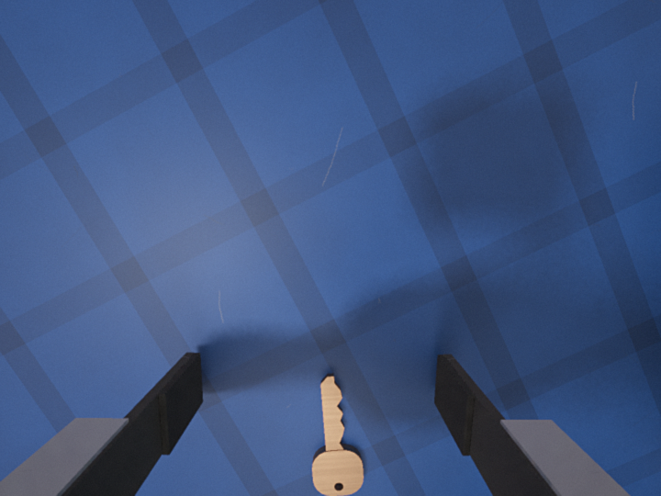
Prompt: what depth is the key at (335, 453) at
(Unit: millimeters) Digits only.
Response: 121

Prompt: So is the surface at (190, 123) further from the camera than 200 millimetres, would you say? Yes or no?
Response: no

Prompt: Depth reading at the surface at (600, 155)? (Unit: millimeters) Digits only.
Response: 109

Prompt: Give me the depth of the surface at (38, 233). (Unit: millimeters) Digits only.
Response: 111

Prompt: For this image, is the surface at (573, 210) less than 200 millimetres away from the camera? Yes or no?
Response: yes

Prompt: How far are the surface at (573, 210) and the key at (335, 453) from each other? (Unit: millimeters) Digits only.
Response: 134

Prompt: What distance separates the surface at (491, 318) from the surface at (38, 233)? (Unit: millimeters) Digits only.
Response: 179

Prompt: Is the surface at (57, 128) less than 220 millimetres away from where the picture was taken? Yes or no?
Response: yes

